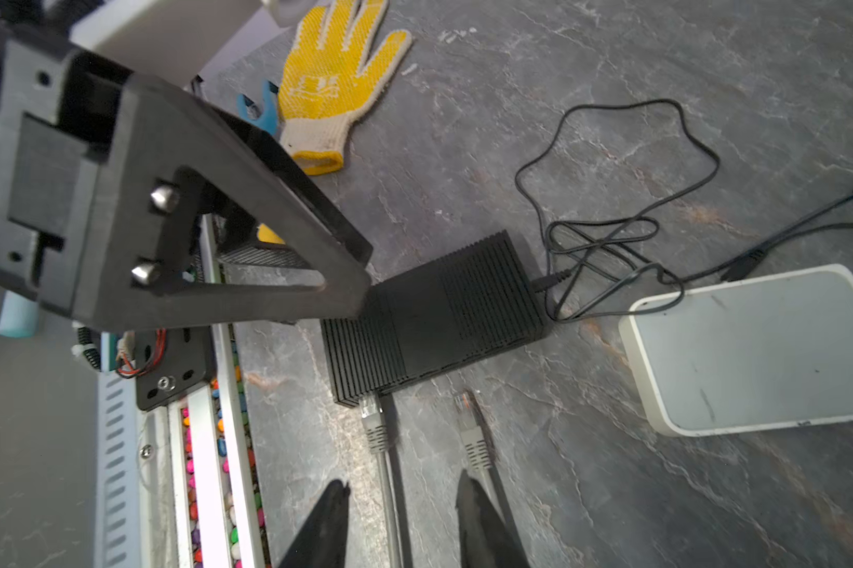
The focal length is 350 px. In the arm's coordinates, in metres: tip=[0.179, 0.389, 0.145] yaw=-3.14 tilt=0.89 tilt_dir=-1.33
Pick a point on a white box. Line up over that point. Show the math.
White box: pixel (761, 346)
Going straight down, the gripper lands at: (458, 472)
Gap right in the picture ≈ 0.159 m
Gap up in the picture ≈ 0.056 m
Picture right, in the arm's axes = (cos(yaw), sin(yaw)) = (cos(-3.14), sin(-3.14)) = (-1.000, -0.002)
Picture up, in the arm's axes = (-sin(yaw), cos(yaw)) = (0.002, -1.000)
Move = gap right × picture right + gap up × picture up = 0.159 × (-1.000, -0.002) + 0.056 × (0.002, -1.000) = (-0.159, -0.056) m
Goal = tip + move = (0.179, 0.389) + (-0.159, -0.056) = (0.020, 0.333) m
Distance to move = √((-0.159)² + (-0.056)²) = 0.169 m
Lined up before moving (within 0.02 m)? 0.169 ≥ 0.02, so no
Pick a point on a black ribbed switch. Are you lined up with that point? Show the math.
Black ribbed switch: pixel (437, 313)
Going straight down, the gripper lands at: (458, 472)
Gap right in the picture ≈ -0.005 m
Gap up in the picture ≈ 0.088 m
Picture right, in the arm's axes = (cos(yaw), sin(yaw)) = (cos(-3.14), sin(-3.14)) = (-1.000, -0.002)
Picture up, in the arm's axes = (-sin(yaw), cos(yaw)) = (0.002, -1.000)
Move = gap right × picture right + gap up × picture up = -0.005 × (-1.000, -0.002) + 0.088 × (0.002, -1.000) = (0.005, -0.088) m
Goal = tip + move = (0.179, 0.389) + (0.005, -0.088) = (0.184, 0.301) m
Distance to move = √(0.005² + (-0.088)²) = 0.088 m
Lined up (within 0.02 m)? 0.088 ≥ 0.02, so no
